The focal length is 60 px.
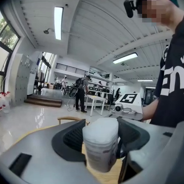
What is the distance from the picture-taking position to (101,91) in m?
3.428

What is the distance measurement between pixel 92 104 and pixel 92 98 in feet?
0.877

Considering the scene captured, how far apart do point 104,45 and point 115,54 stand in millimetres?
592

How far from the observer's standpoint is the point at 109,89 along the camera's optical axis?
397.0 centimetres

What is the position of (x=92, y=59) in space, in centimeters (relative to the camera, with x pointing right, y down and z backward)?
(-3.2, -202.7, -322.0)

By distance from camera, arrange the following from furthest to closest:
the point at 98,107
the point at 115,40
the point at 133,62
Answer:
the point at 98,107 > the point at 133,62 > the point at 115,40

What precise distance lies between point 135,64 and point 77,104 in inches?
145.63

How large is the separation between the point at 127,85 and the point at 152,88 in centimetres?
243.8

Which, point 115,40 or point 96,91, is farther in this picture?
point 96,91

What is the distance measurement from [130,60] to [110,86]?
7.504 feet

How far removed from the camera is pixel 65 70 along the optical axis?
15.092ft

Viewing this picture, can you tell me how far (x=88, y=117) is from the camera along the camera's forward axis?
205.9cm

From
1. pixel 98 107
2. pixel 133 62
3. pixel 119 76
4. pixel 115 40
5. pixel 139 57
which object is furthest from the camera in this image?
pixel 119 76

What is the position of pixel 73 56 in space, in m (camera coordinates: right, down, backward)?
(-1.109, -2.049, -2.972)

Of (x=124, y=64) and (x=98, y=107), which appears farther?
(x=98, y=107)

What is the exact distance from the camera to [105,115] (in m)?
2.388

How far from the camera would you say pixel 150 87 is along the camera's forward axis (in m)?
3.539

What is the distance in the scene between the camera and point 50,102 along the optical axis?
2.416 metres

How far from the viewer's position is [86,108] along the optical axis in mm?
2869

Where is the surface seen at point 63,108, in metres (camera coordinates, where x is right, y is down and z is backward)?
(-1.302, 0.736, -2.457)

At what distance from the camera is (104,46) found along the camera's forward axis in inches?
75.69

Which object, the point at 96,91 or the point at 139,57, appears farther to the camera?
the point at 96,91

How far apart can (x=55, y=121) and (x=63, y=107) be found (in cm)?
107.5
